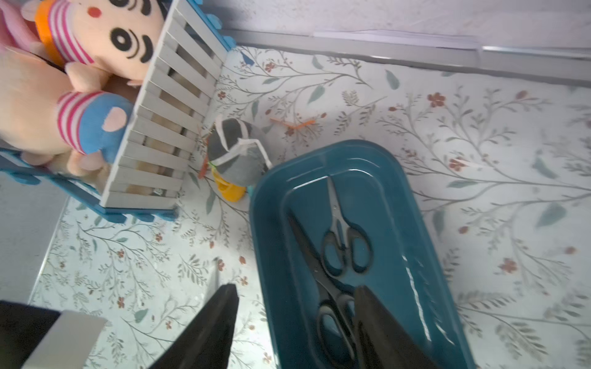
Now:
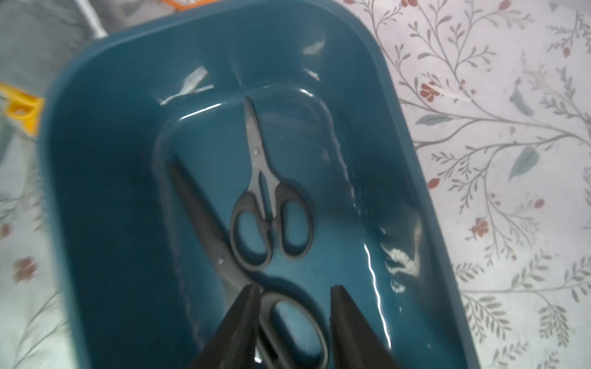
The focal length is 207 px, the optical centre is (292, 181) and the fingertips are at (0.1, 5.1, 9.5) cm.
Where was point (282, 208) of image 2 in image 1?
[351, 242]
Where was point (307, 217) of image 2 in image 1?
[368, 248]
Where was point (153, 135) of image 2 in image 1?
[280, 198]
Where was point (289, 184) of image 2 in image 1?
[355, 227]
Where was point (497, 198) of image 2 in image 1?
[524, 243]
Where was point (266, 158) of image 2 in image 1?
[341, 211]
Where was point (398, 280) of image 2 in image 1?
[432, 298]
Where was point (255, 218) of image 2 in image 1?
[335, 247]
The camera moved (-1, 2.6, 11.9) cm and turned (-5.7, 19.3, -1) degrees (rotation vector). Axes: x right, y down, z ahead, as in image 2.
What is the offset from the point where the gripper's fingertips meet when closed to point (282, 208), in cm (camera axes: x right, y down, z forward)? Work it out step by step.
Match in image 1: (351, 242)
Lens distortion: small, but non-square pixels can throw off triangulation
Depth ≈ 16.0 cm
Right of the camera ≈ -0.8 cm
Down from the camera ≈ 1.9 cm
From the fingertips = (right, down, depth) - fingertips = (-0.8, 1.9, 16.0) - (0.1, 5.1, 9.5) = (-0.9, -3.2, 6.5) cm
Between the fingers? no
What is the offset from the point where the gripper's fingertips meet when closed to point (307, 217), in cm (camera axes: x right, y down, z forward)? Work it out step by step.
Match in image 1: (368, 248)
Lens distortion: small, but non-square pixels can throw off triangulation
Depth ≈ 15.7 cm
Right of the camera ≈ 1.2 cm
Down from the camera ≈ 2.5 cm
From the fingertips = (right, down, depth) - fingertips = (1.2, 2.5, 15.7) - (0.1, 5.1, 9.5) = (1.1, -2.6, 6.2) cm
Between the fingers? no
